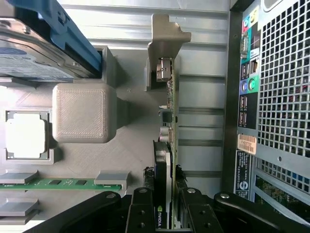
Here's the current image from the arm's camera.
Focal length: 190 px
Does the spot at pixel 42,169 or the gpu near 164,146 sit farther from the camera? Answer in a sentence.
Between the spot at pixel 42,169 and the gpu near 164,146, the greater distance from the camera belongs to the spot at pixel 42,169.

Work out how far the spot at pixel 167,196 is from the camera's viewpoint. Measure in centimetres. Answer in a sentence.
In camera coordinates, the spot at pixel 167,196 has a depth of 13.2 cm.

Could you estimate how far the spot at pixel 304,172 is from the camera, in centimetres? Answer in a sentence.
In this image, the depth of the spot at pixel 304,172 is roughly 12.5 cm.

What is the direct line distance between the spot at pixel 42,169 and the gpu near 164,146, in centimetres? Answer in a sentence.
The spot at pixel 42,169 and the gpu near 164,146 sit about 16.8 cm from each other.

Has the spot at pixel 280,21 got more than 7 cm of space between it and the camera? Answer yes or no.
Yes

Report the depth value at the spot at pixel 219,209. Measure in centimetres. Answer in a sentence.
The distance between the lens and the spot at pixel 219,209 is 9.7 cm.

